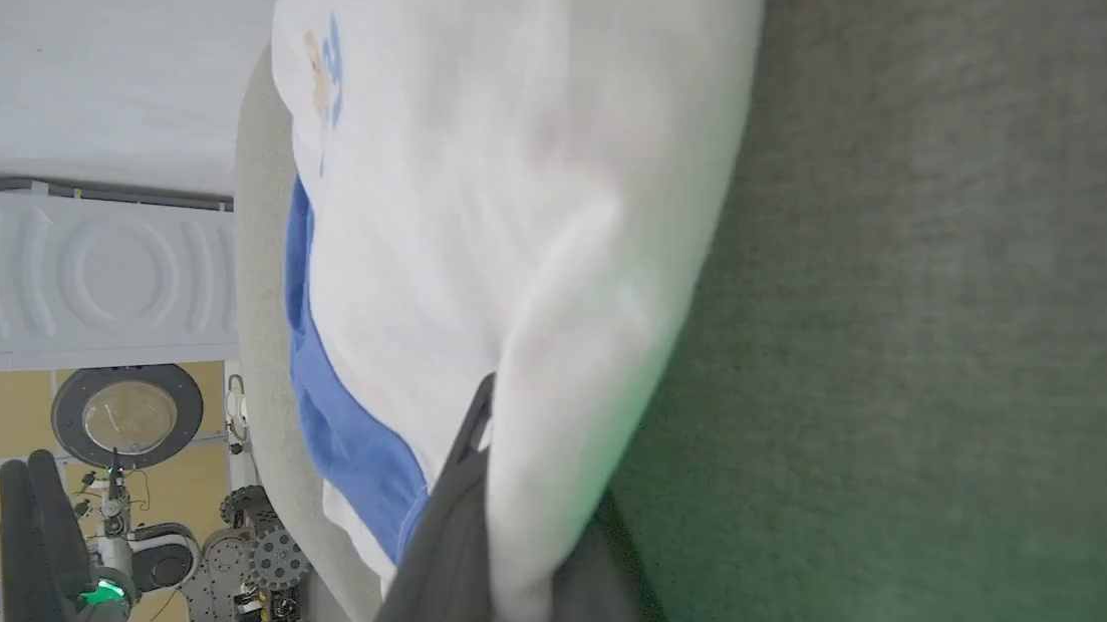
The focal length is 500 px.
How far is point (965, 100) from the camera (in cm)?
7.4
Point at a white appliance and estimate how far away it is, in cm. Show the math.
Pixel: (86, 275)
Edge pixels: (84, 198), (84, 366)
Apparent size = 366 − 198 = 168 px
Actual size ≈ 38.0 cm
Distance = focal length × actual size ÷ apparent size = 500 × 38.0 ÷ 168 = 113.1 cm
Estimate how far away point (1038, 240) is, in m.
0.07
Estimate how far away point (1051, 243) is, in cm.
6.7
